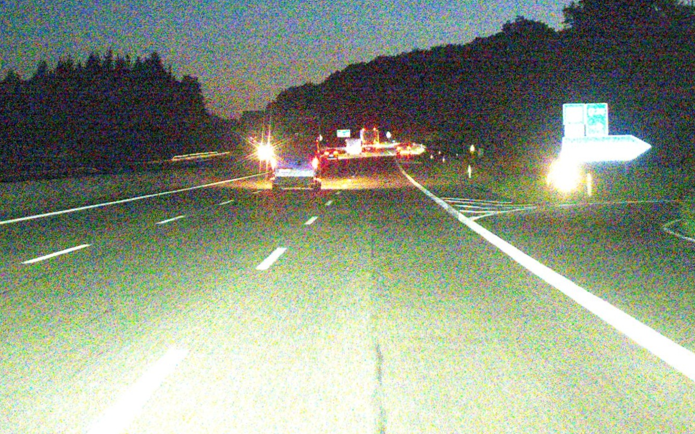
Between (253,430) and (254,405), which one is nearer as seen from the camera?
(253,430)

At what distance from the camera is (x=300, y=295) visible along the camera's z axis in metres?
21.7

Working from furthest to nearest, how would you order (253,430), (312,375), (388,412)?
(312,375), (388,412), (253,430)

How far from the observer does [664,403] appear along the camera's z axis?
12.3 metres

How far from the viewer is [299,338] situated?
16.5 m

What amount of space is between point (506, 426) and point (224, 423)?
163 cm

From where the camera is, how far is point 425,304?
20.1 m

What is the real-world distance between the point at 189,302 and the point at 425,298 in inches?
101

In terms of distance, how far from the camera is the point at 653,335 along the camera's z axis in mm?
17061

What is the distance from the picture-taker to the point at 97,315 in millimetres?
18604

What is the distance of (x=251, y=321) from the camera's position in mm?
18147

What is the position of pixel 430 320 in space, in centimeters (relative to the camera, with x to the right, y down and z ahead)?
(79, 98, 1830)

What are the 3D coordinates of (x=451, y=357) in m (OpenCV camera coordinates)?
(0.80, 1.08, 14.94)

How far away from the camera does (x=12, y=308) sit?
19.3 meters

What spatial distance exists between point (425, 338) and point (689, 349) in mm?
2265

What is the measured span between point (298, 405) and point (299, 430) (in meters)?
1.11

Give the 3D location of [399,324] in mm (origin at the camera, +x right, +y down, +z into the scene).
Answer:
(481, 994, 17929)

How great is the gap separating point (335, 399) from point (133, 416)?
144 cm

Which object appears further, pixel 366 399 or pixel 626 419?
pixel 366 399

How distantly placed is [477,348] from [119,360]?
2.94 meters

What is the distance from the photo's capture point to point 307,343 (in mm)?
16113

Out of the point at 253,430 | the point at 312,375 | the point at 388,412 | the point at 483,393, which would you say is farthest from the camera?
the point at 312,375

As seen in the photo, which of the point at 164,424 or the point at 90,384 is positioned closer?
the point at 164,424
